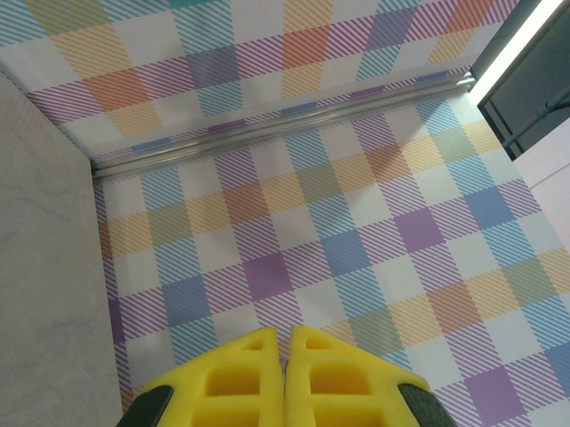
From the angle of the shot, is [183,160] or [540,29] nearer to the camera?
[183,160]

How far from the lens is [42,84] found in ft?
1.82

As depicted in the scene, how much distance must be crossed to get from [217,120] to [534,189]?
7.048ft

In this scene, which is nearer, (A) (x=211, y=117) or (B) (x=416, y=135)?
(A) (x=211, y=117)

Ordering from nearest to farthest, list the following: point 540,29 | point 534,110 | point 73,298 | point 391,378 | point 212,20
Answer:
point 391,378, point 73,298, point 212,20, point 540,29, point 534,110

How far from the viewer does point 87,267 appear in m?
0.59

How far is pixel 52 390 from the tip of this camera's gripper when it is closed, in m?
0.45

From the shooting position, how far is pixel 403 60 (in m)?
0.78

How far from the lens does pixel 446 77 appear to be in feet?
2.92

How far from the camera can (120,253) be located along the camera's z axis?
0.75m

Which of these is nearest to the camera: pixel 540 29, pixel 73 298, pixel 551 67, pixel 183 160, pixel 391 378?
pixel 391 378

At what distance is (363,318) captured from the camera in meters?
0.71

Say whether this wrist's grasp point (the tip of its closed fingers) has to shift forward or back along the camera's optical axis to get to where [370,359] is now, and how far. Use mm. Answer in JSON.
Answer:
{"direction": "back", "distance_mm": 21}

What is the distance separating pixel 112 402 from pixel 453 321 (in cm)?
64.6

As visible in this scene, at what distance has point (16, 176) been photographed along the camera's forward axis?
0.46 metres

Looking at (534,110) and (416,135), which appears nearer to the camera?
(416,135)

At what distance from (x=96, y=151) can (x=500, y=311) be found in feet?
3.01

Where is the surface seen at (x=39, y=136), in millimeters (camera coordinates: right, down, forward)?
(-378, -123, 544)

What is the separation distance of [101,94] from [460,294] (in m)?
0.80

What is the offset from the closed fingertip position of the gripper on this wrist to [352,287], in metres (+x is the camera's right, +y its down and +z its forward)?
(0.151, 0.119, 0.643)

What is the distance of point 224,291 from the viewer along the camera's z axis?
2.388ft

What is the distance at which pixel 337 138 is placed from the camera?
86.0 cm

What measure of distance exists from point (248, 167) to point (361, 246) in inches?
12.49

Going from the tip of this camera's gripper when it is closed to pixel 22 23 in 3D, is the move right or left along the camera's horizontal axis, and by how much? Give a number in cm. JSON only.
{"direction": "left", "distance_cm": 34.4}

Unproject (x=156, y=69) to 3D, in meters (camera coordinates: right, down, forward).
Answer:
(-0.215, -0.252, 0.603)

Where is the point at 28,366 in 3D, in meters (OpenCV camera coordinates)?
(-0.278, 0.168, 0.383)

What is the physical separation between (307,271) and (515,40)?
214.9 centimetres
